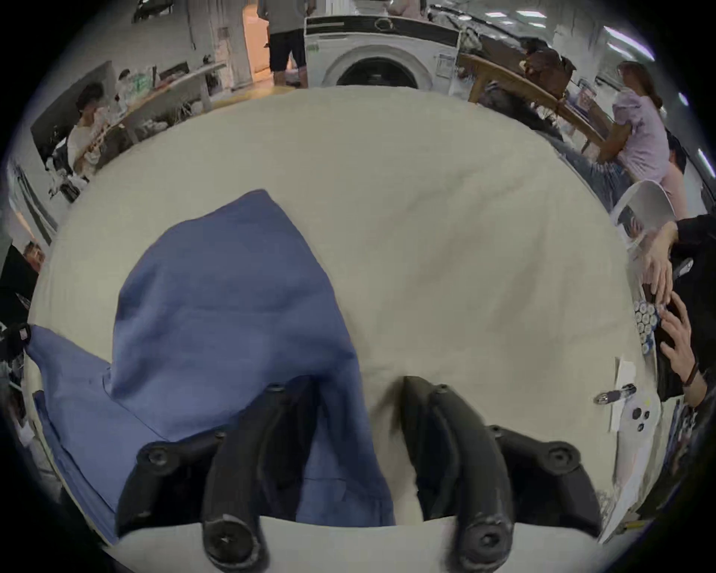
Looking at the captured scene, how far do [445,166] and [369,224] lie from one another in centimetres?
13.5

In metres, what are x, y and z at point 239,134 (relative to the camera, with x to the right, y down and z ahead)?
(-0.197, -0.253, 0.257)

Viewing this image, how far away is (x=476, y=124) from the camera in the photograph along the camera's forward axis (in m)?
0.308

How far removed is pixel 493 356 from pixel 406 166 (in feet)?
0.638

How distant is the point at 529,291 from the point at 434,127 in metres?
0.295

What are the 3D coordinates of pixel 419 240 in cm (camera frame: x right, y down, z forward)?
(4.6, -3.4, 15.0)

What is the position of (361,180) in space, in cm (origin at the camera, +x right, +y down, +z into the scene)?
(0.3, -9.9, 18.2)

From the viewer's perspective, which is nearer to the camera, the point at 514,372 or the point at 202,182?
the point at 514,372

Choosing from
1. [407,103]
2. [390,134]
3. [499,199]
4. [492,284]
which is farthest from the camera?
[407,103]

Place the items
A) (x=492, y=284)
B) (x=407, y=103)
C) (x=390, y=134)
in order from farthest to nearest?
(x=407, y=103) > (x=390, y=134) > (x=492, y=284)

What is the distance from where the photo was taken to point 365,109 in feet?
0.969

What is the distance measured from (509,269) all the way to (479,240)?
0.035 m

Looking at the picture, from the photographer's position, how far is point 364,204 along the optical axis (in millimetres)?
167

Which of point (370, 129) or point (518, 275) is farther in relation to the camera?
point (370, 129)

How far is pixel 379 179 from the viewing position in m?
0.184

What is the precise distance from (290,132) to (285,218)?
0.188 m

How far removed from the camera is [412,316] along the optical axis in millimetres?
124

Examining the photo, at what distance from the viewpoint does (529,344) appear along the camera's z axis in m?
0.114

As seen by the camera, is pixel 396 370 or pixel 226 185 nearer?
pixel 396 370

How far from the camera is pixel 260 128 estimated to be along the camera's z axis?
0.262 metres

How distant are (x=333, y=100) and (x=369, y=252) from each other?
16.35 inches

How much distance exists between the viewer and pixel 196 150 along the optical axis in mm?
247

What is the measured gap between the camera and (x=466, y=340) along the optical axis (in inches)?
4.60
